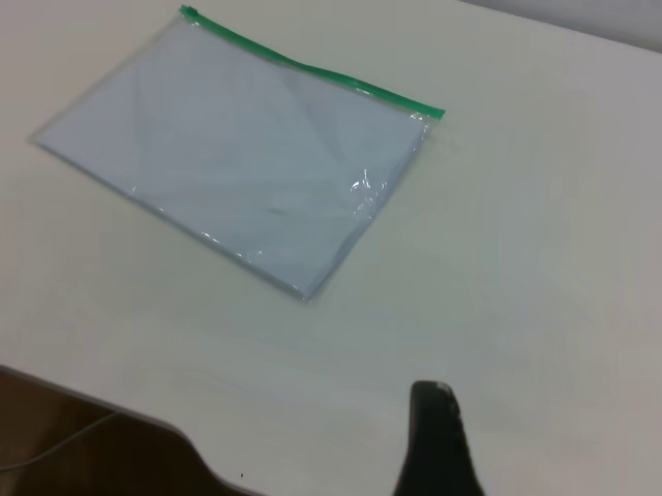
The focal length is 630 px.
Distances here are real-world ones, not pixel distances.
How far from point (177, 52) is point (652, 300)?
51.3 cm

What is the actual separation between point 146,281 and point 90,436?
761 millimetres

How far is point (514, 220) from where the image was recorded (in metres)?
0.564

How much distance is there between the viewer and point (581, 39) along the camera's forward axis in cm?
69.6

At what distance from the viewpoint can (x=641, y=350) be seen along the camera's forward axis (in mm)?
502

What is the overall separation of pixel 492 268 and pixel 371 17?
336mm

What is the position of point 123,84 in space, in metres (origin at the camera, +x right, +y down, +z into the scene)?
(-0.202, -0.170, 0.636)

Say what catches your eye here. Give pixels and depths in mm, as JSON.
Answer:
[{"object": "bag", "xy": [239, 155], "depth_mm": 595}]

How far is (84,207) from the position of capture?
560mm

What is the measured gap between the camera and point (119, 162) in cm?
58.5

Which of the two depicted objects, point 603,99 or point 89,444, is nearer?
point 603,99

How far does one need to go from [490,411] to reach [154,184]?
0.347 m

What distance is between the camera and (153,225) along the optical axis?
55.2cm

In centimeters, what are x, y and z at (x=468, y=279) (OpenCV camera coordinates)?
(12.0, 2.2, 53.1)

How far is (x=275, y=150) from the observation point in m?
0.599

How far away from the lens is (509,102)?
0.641m

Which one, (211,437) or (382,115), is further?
(382,115)

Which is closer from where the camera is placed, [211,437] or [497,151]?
[211,437]
